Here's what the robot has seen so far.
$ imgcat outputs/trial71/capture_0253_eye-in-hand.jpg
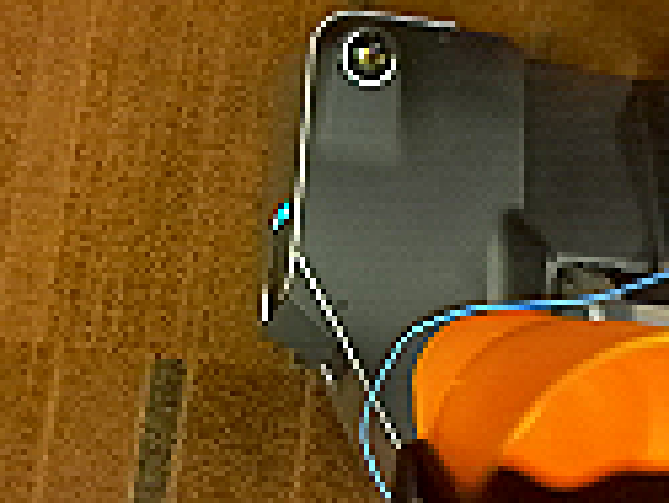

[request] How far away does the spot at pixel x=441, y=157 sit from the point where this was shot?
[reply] 46.6 cm.
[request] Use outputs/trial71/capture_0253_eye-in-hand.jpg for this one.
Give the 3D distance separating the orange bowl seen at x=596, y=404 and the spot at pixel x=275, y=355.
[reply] 60.1 cm.
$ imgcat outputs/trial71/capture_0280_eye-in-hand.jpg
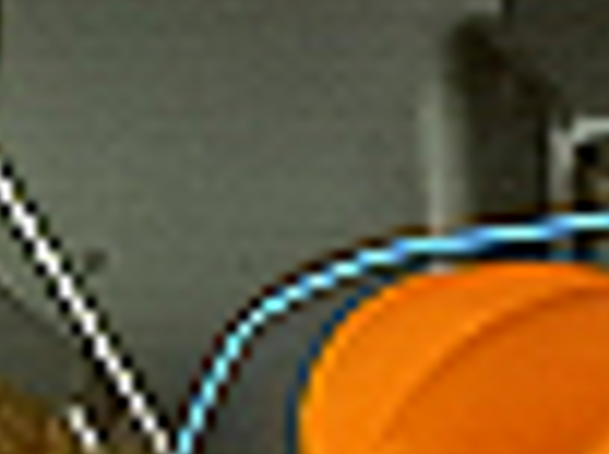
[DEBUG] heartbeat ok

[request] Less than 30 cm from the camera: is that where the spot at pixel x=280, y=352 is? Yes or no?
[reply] No.
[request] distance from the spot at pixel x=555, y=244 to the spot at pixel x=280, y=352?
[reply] 11.7 cm.
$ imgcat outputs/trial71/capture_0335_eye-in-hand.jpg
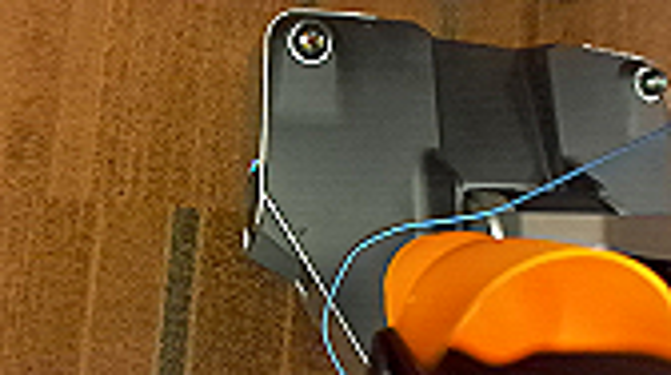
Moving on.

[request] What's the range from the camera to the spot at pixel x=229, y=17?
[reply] 71.8 cm.
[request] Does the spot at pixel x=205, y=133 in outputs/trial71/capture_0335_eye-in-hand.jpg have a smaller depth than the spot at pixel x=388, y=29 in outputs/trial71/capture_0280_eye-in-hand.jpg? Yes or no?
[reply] No.
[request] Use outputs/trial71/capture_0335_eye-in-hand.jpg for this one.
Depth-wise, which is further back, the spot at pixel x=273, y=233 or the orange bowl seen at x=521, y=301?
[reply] The spot at pixel x=273, y=233.
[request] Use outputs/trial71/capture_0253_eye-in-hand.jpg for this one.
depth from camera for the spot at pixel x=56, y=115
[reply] 68.3 cm.
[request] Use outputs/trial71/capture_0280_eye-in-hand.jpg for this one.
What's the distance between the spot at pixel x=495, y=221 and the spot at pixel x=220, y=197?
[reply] 11.5 cm.
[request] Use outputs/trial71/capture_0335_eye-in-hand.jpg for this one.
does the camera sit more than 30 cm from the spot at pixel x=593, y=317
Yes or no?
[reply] No.
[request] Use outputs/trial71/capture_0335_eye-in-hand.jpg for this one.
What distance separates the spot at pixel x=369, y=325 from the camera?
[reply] 40.6 cm.
